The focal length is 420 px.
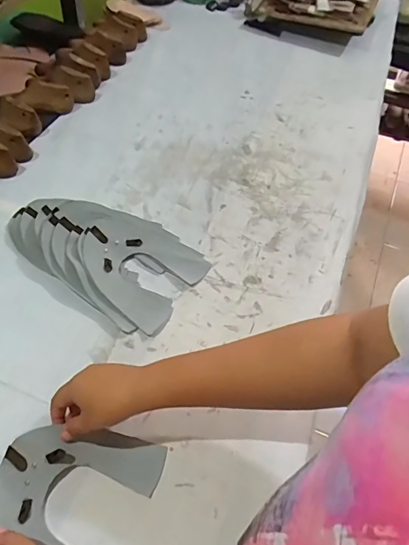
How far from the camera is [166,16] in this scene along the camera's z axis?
1.062 m

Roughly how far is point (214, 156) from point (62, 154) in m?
0.272

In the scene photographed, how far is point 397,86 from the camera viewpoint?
150.6cm

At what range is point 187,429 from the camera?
18.90 inches

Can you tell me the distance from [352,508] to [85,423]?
293 millimetres

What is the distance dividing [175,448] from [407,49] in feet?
4.496

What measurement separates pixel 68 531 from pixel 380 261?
144.2 cm

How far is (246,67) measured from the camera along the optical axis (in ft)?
2.955

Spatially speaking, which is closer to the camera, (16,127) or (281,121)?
(16,127)

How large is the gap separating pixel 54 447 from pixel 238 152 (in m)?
0.563

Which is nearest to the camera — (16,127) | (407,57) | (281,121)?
(16,127)

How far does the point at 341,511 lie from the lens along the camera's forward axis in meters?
0.209

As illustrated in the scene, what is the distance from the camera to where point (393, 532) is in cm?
17.9

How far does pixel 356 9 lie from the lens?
1.003 m

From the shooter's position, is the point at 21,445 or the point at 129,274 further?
the point at 129,274

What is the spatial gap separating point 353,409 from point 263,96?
30.16 inches

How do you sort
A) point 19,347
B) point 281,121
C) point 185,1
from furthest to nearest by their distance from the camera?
1. point 185,1
2. point 281,121
3. point 19,347

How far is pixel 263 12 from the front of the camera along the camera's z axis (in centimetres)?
103.6

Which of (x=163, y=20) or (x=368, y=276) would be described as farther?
(x=368, y=276)

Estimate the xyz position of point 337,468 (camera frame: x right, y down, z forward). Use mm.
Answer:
(70, 103, 228)

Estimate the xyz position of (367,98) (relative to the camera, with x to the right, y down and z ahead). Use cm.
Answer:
(35.2, -37.9, 91.6)

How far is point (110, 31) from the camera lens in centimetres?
88.6

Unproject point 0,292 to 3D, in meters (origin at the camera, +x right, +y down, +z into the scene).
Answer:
(-0.278, 0.026, 0.569)
